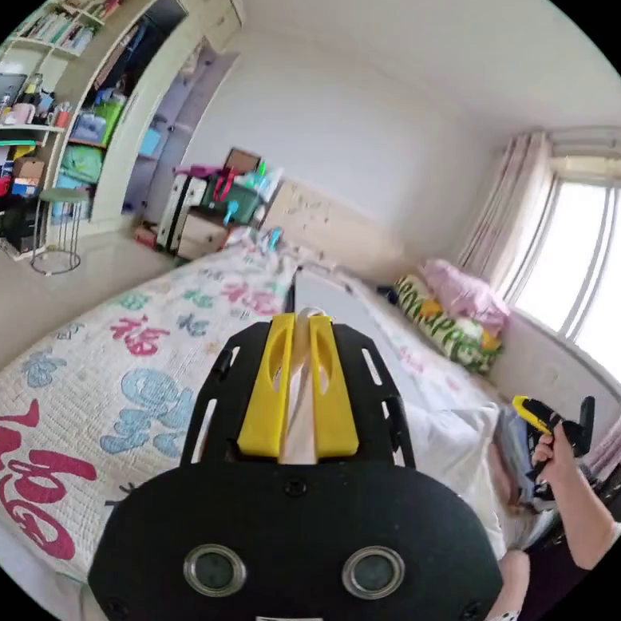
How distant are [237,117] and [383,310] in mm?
2820

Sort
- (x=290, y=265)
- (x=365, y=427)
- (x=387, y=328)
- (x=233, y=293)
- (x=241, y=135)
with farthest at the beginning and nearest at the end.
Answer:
(x=241, y=135), (x=290, y=265), (x=387, y=328), (x=233, y=293), (x=365, y=427)

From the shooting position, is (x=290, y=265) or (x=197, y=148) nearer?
(x=290, y=265)

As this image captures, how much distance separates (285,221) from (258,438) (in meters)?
2.679

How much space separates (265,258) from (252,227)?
2.990 ft

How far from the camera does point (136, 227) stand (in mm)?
2384

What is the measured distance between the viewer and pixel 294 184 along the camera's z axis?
2.382 meters

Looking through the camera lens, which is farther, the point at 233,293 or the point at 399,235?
the point at 399,235

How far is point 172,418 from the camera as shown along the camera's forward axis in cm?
32.6

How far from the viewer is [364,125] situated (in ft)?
7.094

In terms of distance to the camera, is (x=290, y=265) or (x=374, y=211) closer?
(x=290, y=265)

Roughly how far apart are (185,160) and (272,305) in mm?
2633

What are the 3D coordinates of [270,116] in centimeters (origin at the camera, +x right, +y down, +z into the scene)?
(-44.8, -234.7, 208.9)

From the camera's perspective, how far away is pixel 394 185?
7.969ft

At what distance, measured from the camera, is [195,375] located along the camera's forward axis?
1.449ft

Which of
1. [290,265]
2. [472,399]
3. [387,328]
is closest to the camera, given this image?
[472,399]

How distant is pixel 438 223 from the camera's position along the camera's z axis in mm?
2588

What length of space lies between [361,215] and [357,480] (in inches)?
111.31

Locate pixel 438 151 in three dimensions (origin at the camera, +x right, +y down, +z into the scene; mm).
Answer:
(1723, -2095, 2251)

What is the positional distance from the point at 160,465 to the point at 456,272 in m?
2.353

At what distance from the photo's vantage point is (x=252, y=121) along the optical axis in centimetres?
209.6

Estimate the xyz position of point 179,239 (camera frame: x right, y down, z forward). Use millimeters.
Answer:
(-1314, -728, 1967)

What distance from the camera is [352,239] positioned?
8.594ft
